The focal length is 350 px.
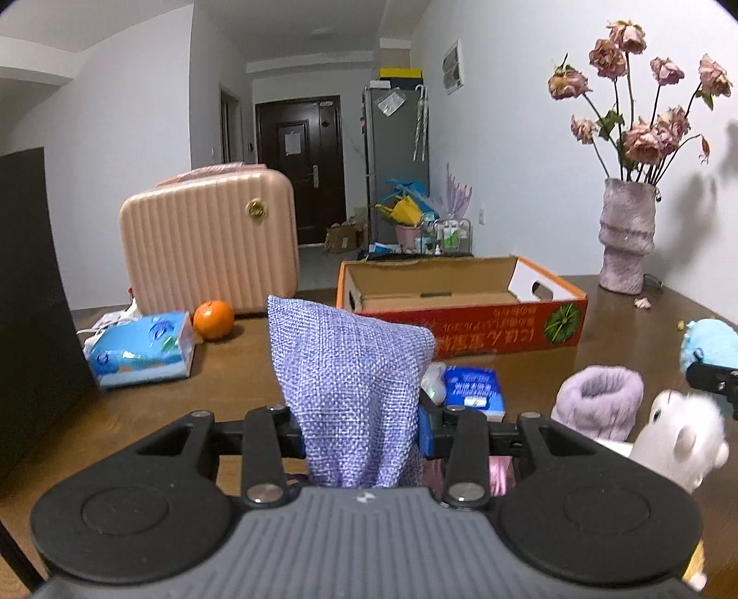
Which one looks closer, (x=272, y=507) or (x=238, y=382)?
(x=272, y=507)

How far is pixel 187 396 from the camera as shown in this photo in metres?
0.35

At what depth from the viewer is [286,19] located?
250.7 cm

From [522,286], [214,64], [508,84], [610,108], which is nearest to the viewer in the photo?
[522,286]

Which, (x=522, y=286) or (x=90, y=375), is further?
(x=522, y=286)

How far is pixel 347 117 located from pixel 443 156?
2424mm

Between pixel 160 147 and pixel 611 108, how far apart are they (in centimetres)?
290.7

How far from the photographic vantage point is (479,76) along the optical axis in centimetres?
156.8

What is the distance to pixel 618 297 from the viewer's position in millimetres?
575

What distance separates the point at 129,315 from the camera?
533 millimetres

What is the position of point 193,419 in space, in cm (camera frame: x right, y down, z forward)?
(-5.1, 3.3, 8.9)

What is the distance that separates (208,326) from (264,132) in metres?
4.64

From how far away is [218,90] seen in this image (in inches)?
107.51

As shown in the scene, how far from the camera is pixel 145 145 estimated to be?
2164mm

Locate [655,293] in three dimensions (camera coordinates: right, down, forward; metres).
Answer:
(0.653, -0.034, 0.580)

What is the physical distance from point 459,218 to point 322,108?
3092mm

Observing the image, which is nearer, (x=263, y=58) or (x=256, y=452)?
(x=256, y=452)

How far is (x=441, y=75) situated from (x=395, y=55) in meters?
1.30

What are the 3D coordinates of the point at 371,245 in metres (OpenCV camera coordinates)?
(0.036, -0.590, 3.195)

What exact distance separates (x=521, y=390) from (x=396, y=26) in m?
3.73

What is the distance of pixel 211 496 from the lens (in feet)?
0.18

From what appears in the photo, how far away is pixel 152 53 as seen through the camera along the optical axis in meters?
1.85

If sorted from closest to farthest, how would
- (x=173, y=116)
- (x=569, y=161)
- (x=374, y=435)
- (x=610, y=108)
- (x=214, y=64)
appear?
1. (x=374, y=435)
2. (x=610, y=108)
3. (x=569, y=161)
4. (x=173, y=116)
5. (x=214, y=64)
